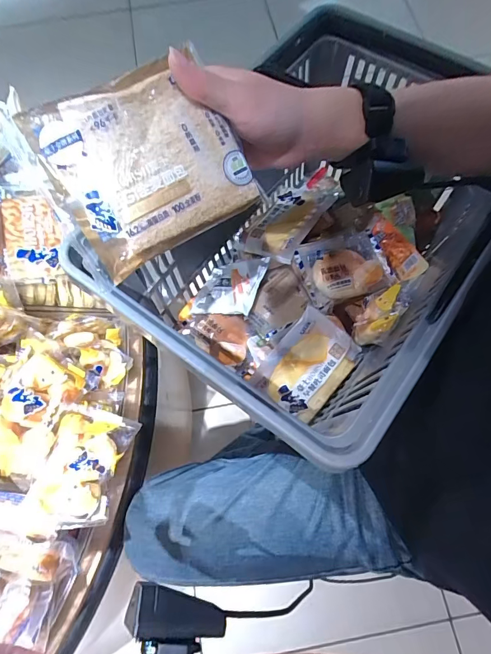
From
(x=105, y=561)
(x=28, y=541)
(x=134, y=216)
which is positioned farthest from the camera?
(x=105, y=561)

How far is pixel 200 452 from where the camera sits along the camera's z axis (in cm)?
108.1

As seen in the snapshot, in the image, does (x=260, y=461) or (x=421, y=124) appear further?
(x=260, y=461)

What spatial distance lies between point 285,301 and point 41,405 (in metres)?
0.337

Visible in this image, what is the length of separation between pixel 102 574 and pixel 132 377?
0.261 metres

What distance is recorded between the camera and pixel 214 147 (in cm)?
26.4

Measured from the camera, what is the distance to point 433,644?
0.893 metres

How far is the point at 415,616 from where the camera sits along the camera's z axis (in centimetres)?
93.8

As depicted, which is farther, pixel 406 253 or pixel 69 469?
pixel 406 253

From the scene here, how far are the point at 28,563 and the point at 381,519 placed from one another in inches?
15.49

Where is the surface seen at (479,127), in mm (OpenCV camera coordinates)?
(199, -169, 333)

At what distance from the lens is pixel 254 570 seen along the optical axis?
0.460m

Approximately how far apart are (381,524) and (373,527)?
0.035ft

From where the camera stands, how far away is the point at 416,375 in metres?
0.314

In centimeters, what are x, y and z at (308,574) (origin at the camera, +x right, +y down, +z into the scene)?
(7.4, 29.4, 46.4)

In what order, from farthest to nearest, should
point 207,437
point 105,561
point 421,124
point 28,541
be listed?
point 207,437 > point 105,561 > point 28,541 > point 421,124

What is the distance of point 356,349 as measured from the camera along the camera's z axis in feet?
1.726

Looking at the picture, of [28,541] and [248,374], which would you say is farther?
[248,374]

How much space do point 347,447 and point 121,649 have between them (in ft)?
3.221

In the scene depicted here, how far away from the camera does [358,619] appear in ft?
3.118

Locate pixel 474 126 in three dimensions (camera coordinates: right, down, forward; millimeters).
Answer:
(194, -170, 332)

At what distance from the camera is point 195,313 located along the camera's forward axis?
566 mm

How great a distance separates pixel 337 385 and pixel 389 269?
177 mm
